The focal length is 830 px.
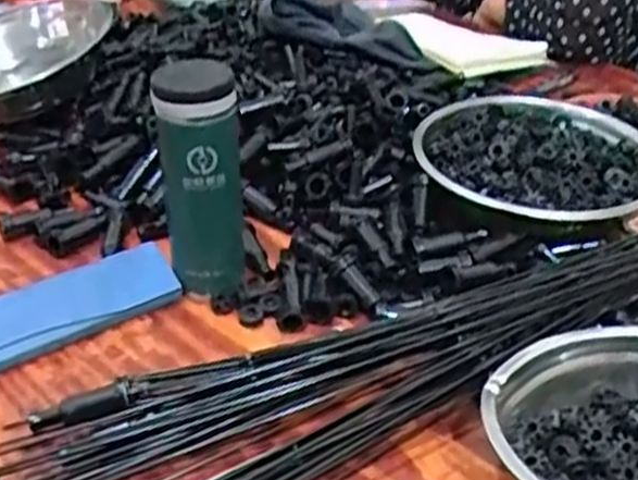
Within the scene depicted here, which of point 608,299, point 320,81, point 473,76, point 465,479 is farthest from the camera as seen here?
point 473,76

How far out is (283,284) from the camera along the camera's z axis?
667 mm

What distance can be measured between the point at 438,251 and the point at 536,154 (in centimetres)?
16.2

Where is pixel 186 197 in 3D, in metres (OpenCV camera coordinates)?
(-0.100, -0.032, 0.625)

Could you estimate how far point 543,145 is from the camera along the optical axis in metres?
0.783

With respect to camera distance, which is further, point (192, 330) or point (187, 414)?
point (192, 330)

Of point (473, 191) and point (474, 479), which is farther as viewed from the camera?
point (473, 191)

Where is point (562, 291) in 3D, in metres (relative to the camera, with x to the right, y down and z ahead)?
(0.179, 0.037, 0.604)

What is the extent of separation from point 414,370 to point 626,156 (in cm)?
34.3

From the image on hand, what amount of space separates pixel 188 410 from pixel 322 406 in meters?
0.088

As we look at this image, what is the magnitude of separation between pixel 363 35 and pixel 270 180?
0.802 ft

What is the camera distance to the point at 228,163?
2.031 ft

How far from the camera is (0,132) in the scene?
36.26 inches

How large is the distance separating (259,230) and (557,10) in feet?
1.920

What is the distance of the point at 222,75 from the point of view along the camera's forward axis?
584 mm

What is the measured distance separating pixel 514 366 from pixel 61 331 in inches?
13.48

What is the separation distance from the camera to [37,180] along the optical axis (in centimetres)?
86.0

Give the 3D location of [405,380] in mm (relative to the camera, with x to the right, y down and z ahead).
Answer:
(59, 95, 562)

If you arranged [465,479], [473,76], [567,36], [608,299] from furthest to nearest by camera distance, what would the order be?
[567,36] > [473,76] > [608,299] > [465,479]

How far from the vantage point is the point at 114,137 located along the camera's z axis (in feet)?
2.720

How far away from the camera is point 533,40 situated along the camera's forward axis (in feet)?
3.700

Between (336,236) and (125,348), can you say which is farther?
(336,236)

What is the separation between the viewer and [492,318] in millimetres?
583
